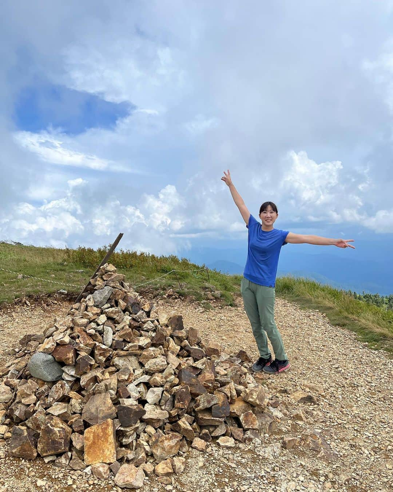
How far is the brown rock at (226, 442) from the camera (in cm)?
464.5
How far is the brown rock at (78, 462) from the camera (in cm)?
414.8
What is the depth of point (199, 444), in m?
4.555
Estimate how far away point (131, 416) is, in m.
4.414
